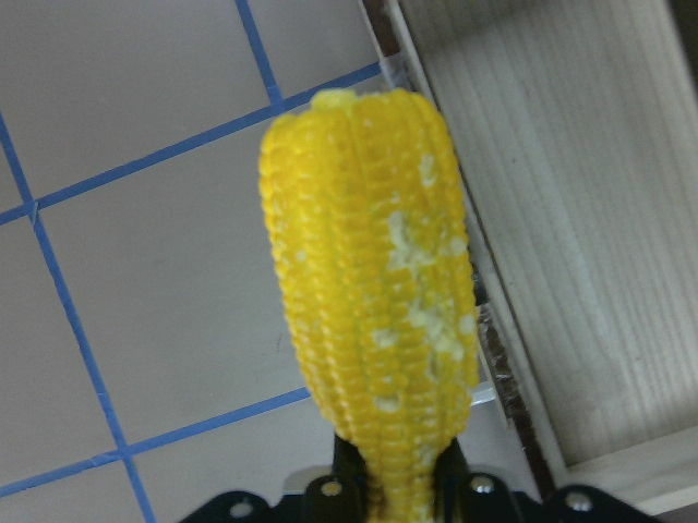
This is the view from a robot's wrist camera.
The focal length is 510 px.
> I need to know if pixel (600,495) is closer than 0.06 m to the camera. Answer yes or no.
no
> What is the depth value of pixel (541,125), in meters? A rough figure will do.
I'd estimate 0.31 m.
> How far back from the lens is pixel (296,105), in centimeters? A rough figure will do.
Roughly 43 cm from the viewpoint.
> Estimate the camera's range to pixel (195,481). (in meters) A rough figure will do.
0.47 m, roughly.
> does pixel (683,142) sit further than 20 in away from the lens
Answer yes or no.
no
